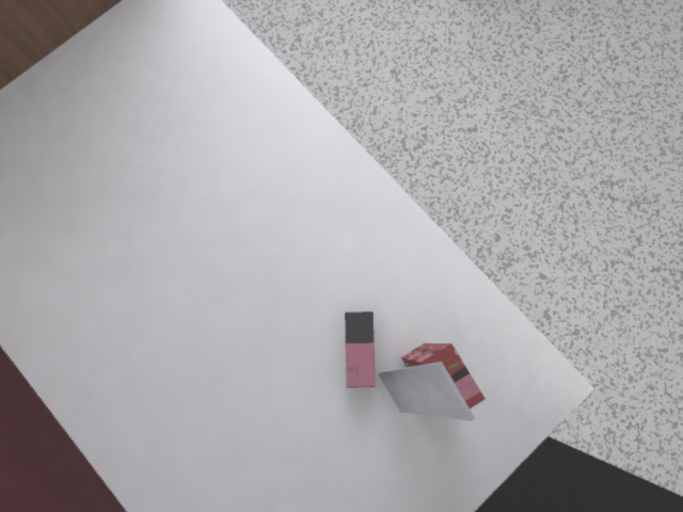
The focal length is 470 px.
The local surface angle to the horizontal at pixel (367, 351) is 0 deg.
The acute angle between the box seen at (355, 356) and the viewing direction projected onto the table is 3 deg.
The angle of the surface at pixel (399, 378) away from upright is 12 deg.
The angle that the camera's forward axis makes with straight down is 10 deg.
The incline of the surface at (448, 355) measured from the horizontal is 0 deg.
